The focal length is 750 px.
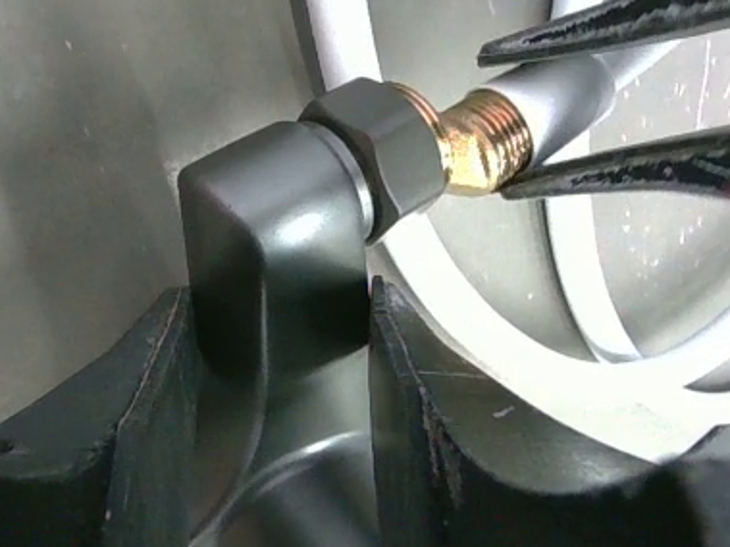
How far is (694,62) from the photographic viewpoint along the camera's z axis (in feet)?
0.975

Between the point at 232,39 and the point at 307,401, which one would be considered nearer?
the point at 307,401

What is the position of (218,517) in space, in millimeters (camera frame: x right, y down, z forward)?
(-30, 49, 153)

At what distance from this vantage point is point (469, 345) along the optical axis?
234 mm

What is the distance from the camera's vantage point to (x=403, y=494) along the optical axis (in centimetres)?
10.3

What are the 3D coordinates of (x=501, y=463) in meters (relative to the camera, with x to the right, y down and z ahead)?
(0.012, 0.017, 0.070)

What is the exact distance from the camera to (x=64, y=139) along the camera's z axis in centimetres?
15.3

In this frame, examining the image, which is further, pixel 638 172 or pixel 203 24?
pixel 203 24

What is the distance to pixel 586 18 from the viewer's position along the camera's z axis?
0.473 feet

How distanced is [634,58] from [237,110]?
3.61 inches

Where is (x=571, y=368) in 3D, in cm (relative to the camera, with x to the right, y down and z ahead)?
(6.7, 3.1, 26.1)

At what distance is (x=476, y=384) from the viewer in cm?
9.9

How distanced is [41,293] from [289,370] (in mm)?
62

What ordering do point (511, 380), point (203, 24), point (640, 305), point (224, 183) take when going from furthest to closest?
1. point (640, 305)
2. point (511, 380)
3. point (203, 24)
4. point (224, 183)

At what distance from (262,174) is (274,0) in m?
0.071

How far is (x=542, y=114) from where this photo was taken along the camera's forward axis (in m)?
0.159

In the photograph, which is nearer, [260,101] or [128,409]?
[128,409]

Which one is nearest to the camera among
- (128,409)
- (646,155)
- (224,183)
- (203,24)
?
(128,409)

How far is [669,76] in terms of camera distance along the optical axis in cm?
28.8

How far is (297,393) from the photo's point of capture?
0.144 meters

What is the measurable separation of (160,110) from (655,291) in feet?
0.757

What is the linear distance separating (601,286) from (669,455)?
0.135 m

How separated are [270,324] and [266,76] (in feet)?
0.253
